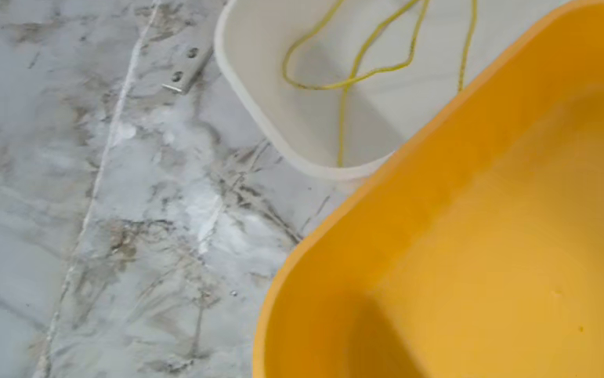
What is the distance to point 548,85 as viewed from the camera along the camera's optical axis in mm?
259

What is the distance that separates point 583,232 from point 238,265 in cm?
19.7

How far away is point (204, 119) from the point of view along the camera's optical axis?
0.40m

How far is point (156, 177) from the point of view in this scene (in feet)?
1.29

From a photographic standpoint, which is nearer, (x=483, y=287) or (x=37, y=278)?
(x=483, y=287)

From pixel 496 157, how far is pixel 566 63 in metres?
0.06

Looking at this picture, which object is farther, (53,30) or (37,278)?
(53,30)

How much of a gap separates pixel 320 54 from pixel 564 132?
0.571ft

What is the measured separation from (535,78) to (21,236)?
0.35 m

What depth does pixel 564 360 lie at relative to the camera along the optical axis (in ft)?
0.78

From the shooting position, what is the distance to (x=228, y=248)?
347 millimetres

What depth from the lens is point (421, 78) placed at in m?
0.33

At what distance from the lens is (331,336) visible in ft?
0.90

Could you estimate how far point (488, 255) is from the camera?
267mm

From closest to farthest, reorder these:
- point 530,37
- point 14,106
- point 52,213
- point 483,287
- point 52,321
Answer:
1. point 530,37
2. point 483,287
3. point 52,321
4. point 52,213
5. point 14,106

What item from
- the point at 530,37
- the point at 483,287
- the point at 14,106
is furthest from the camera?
the point at 14,106

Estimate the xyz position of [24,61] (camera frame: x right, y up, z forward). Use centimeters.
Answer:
(-21.6, 10.3, 50.2)

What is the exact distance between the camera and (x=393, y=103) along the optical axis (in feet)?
1.08

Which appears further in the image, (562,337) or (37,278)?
(37,278)

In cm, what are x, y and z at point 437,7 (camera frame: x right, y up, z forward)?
(9.2, 11.6, 34.2)

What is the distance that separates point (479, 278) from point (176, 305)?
0.582 feet

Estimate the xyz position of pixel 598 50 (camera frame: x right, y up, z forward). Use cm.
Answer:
(15.4, 6.7, 24.3)

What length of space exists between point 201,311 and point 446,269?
144mm
